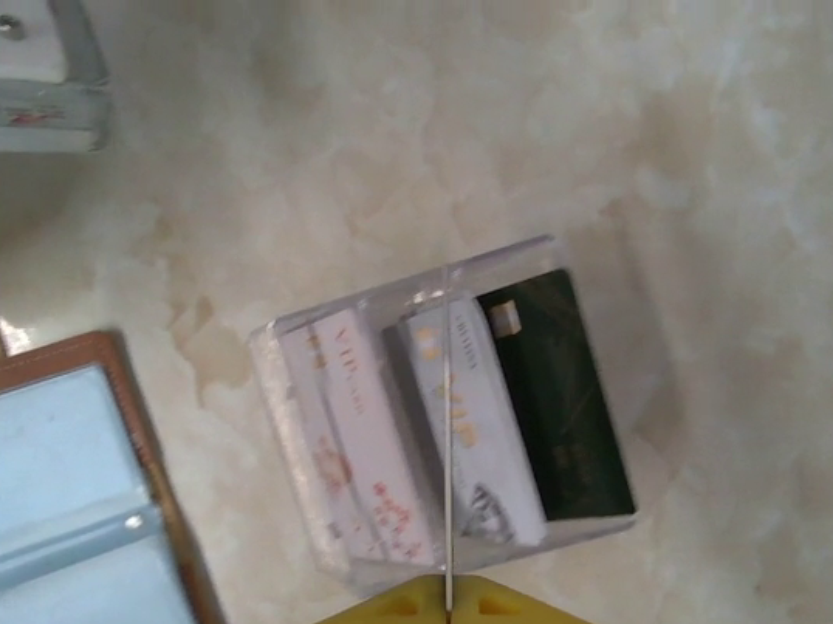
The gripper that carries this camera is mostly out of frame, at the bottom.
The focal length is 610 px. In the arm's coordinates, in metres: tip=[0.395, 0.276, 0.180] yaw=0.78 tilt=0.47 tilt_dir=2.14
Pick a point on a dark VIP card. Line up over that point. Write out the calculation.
Dark VIP card: at (534, 316)
Spot straight below the gripper: (412, 482)
Gap right in the picture ~ 0.041 m
Gap up in the picture ~ 0.057 m
Picture right, in the arm's axes = (cos(yaw), sin(yaw)) = (cos(0.78), sin(0.78)) = (0.711, 0.703)
Picture up, in the arm's axes = (-sin(yaw), cos(yaw)) = (-0.703, 0.711)
Move = gap right * picture right + gap up * picture up = 0.041 * (0.711, 0.703) + 0.057 * (-0.703, 0.711) = (-0.011, 0.069) m
Target = tip + move = (0.395, 0.276) + (-0.011, 0.069) = (0.384, 0.345) m
Length of the move = sqrt((-0.011)**2 + 0.069**2) = 0.070 m
Lined up to begin with (within 0.02 m)? 0.070 >= 0.02, so no
